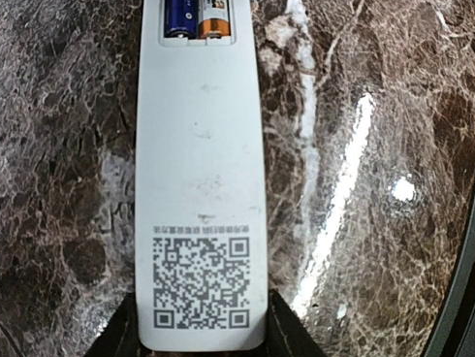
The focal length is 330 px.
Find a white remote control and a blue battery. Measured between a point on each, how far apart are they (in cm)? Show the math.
White remote control: pixel (200, 187), depth: about 8.7 cm
Blue battery: pixel (180, 5), depth: about 10.3 cm
Offset across the image: about 5.6 cm
Depth offset = 10.3 - 8.7 = 1.6 cm
Distance = sqrt(offset across the image^2 + depth offset^2) = sqrt(5.6^2 + 1.6^2) = 5.8 cm
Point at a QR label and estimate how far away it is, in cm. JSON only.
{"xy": [202, 274], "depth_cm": 8.0}
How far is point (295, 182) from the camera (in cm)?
10.6
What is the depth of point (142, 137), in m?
0.091
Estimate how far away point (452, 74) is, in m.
0.112
